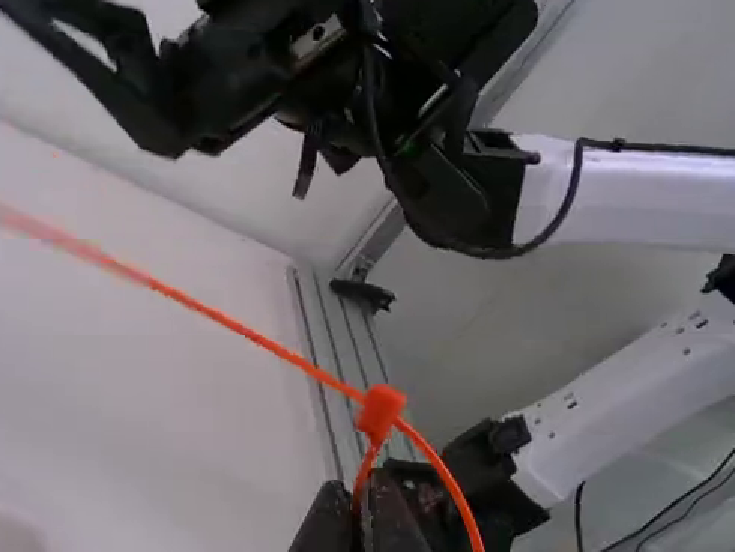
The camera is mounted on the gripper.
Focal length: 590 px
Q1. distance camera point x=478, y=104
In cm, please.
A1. roughly 84.3 cm

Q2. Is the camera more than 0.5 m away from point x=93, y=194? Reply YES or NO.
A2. YES

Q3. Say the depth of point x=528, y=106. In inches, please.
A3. roughly 34.4 in

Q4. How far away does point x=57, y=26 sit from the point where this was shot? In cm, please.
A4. roughly 22.5 cm

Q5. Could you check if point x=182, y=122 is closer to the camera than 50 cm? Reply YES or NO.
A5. YES

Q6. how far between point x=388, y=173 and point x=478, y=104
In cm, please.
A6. roughly 57.5 cm

